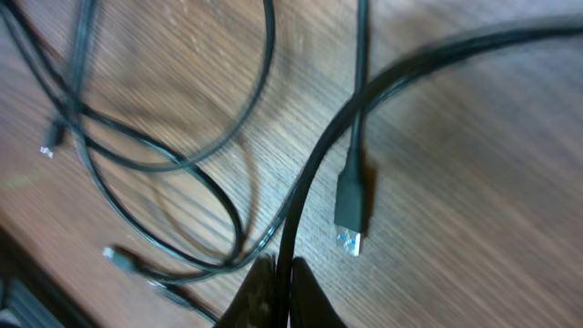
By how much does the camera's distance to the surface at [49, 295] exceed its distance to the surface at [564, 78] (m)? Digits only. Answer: 0.176
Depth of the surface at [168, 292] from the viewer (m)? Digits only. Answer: 0.213
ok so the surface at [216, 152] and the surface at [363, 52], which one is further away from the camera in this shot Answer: surface at [216, 152]
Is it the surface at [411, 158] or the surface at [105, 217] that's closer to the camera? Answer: surface at [411, 158]
